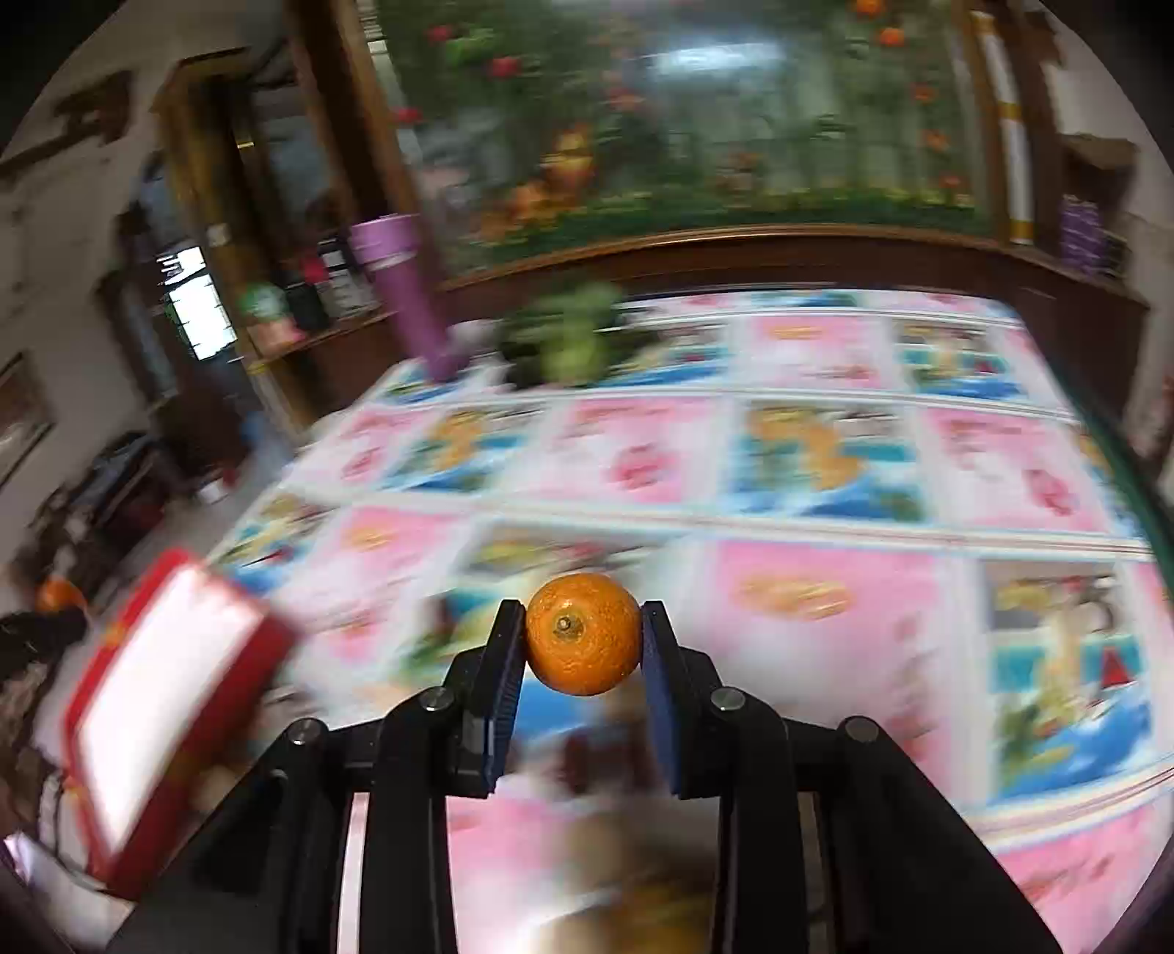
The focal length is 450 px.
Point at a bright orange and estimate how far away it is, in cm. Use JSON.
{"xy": [580, 621], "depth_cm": 10.3}
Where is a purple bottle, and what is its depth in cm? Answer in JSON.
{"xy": [385, 243], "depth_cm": 40.9}
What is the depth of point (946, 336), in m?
0.306
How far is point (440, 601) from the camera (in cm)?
24.5
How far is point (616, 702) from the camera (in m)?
0.175
